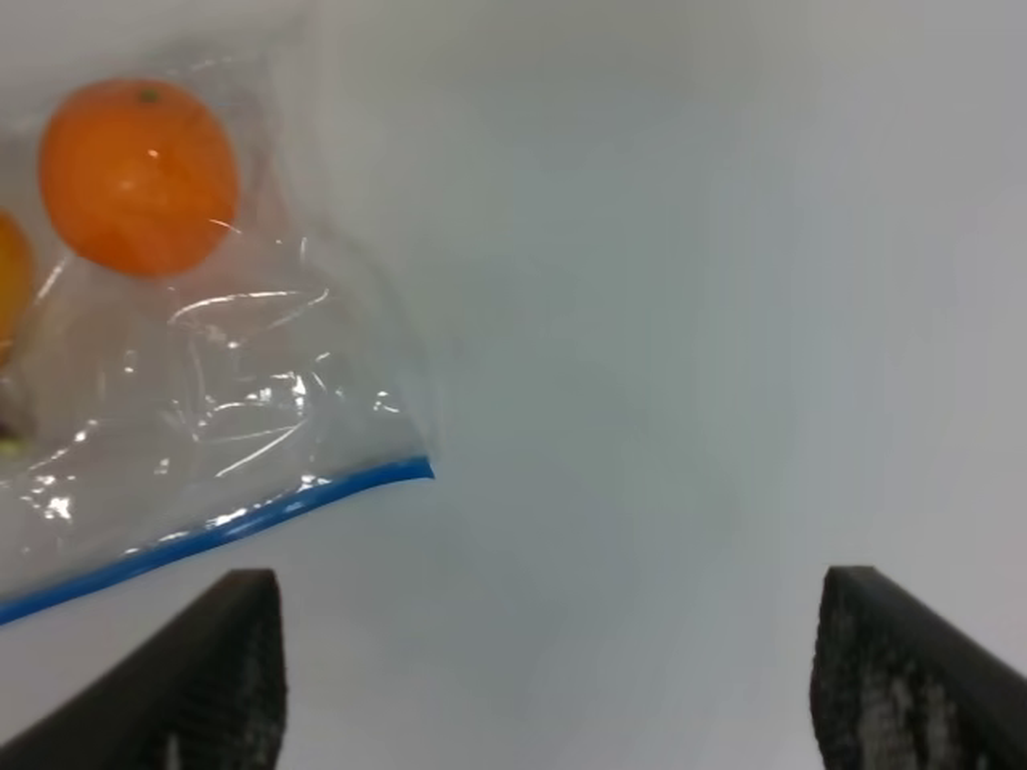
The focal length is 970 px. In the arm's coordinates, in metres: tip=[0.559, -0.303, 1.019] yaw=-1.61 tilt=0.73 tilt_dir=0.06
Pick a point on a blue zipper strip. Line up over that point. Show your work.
Blue zipper strip: pixel (312, 498)
Spot straight below the gripper: (559, 693)
Error right in the image: about -0.100 m
Error up in the image: about 0.077 m
Image right, in the arm's axes = (cos(yaw), sin(yaw)) = (cos(-1.61), sin(-1.61)) = (-0.039, -0.999)
Image up, in the arm's axes = (-sin(yaw), cos(yaw)) = (0.999, -0.039)
Move = error right * image right + error up * image up = -0.100 * (-0.039, -0.999) + 0.077 * (0.999, -0.039) = (0.081, 0.097) m
Target = tip + move = (0.559, -0.303) + (0.081, 0.097) = (0.640, -0.206) m
Distance to move = sqrt(0.081^2 + 0.097^2) = 0.126 m
Lined up before moving (within 0.02 m)? 0.126 >= 0.02, so no
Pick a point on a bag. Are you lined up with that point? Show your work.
Bag: pixel (201, 392)
Spot straight below the gripper: (559, 693)
Error right in the image: about -0.148 m
Error up in the image: about 0.122 m
Image right, in the arm's axes = (cos(yaw), sin(yaw)) = (cos(-1.61), sin(-1.61)) = (-0.039, -0.999)
Image up, in the arm's axes = (-sin(yaw), cos(yaw)) = (0.999, -0.039)
Move = error right * image right + error up * image up = -0.148 * (-0.039, -0.999) + 0.122 * (0.999, -0.039) = (0.128, 0.143) m
Target = tip + move = (0.559, -0.303) + (0.128, 0.143) = (0.687, -0.160) m
Distance to move = sqrt(0.128^2 + 0.143^2) = 0.192 m
Lined up (within 0.02 m)? 0.192 >= 0.02, so no
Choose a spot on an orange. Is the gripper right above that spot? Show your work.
Orange: pixel (137, 159)
Spot straight below the gripper: (559, 693)
Error right in the image: about -0.152 m
Error up in the image: about 0.189 m
Image right, in the arm's axes = (cos(yaw), sin(yaw)) = (cos(-1.61), sin(-1.61)) = (-0.039, -0.999)
Image up, in the arm's axes = (-sin(yaw), cos(yaw)) = (0.999, -0.039)
Move = error right * image right + error up * image up = -0.152 * (-0.039, -0.999) + 0.189 * (0.999, -0.039) = (0.195, 0.144) m
Target = tip + move = (0.559, -0.303) + (0.195, 0.144) = (0.754, -0.159) m
Distance to move = sqrt(0.195^2 + 0.144^2) = 0.242 m
Lined up (within 0.02 m)? 0.242 >= 0.02, so no
